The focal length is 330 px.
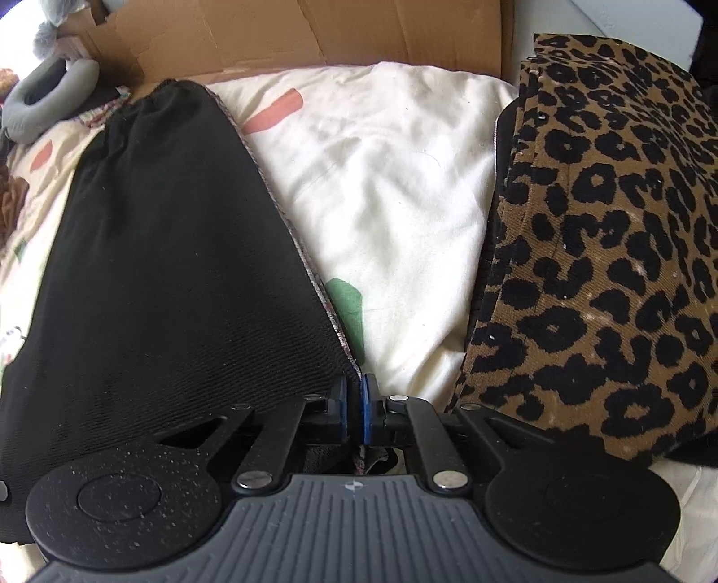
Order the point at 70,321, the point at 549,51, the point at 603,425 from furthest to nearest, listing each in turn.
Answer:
1. the point at 70,321
2. the point at 549,51
3. the point at 603,425

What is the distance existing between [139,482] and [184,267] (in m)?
0.20

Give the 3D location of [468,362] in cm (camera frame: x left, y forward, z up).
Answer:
(-5.2, 14.7, -2.6)

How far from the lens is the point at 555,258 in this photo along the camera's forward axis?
0.12m

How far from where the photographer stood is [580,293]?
0.395ft

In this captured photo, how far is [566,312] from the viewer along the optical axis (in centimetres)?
12.4

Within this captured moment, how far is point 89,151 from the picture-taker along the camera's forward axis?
0.32 metres

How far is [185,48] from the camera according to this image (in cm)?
39.7

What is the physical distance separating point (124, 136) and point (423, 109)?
36.3 cm

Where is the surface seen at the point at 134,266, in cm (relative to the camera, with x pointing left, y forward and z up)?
(18.0, 22.7, 3.2)

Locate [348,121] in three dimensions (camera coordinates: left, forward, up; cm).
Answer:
(0.7, 25.9, 15.9)

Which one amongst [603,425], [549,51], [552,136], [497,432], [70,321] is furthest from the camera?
[70,321]

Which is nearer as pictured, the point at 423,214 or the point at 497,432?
the point at 497,432

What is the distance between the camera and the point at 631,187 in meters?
0.11

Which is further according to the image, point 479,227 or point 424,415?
point 479,227

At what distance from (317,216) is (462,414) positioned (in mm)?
172

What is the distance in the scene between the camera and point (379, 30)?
10.73 inches

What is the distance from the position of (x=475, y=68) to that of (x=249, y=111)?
245 mm

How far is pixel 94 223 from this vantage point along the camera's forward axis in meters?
0.27

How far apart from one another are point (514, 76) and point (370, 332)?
0.30 meters

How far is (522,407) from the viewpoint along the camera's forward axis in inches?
5.11

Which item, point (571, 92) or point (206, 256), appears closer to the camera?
point (571, 92)

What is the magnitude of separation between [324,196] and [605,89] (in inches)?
8.41
